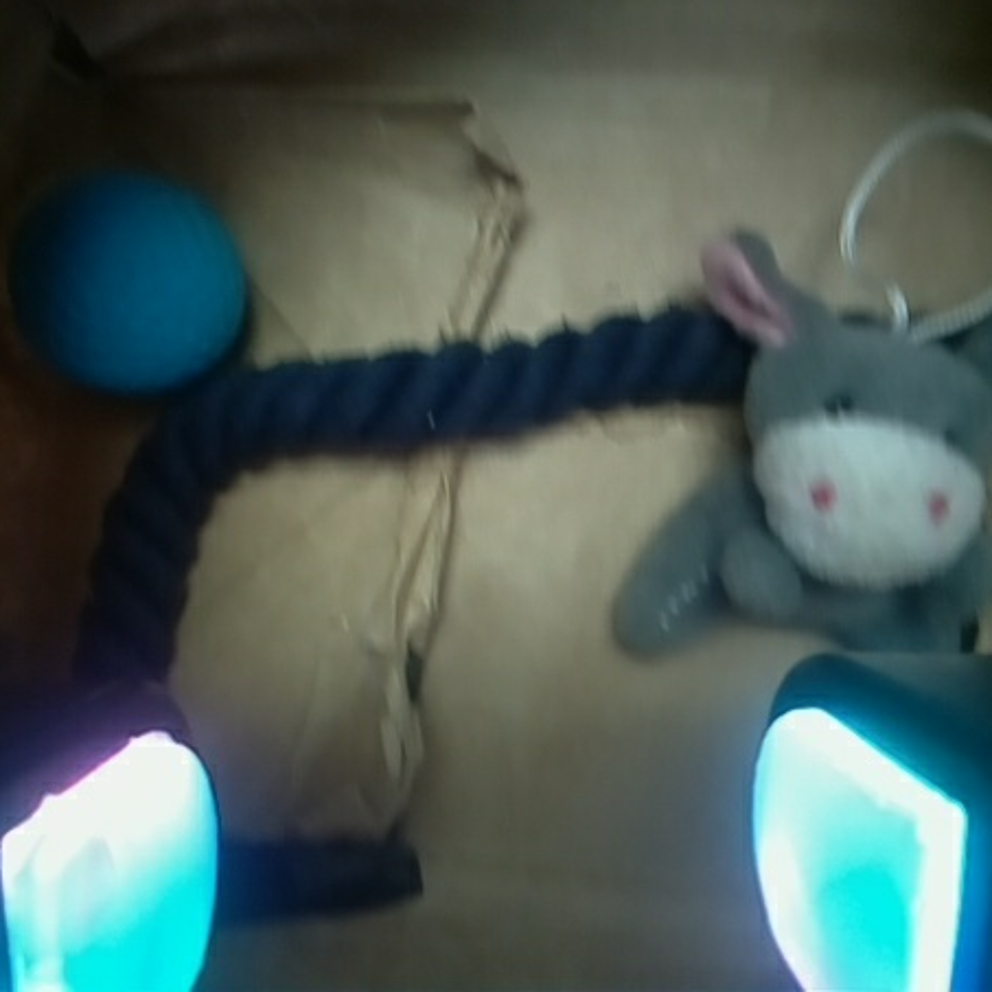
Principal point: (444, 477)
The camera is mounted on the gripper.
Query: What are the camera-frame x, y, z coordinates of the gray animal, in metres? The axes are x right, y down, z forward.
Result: [0.056, 0.008, 0.099]
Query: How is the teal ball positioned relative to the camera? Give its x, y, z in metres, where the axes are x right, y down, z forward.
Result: [-0.053, -0.034, 0.119]
